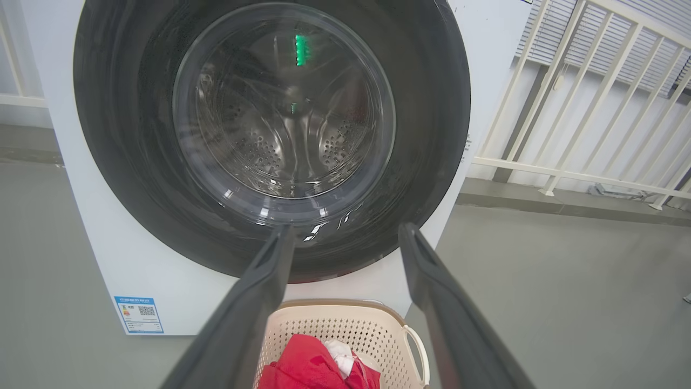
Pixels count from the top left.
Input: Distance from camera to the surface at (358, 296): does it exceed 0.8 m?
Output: no
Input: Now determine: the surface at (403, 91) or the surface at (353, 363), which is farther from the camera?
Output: the surface at (353, 363)
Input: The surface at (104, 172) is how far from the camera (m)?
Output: 0.313 m
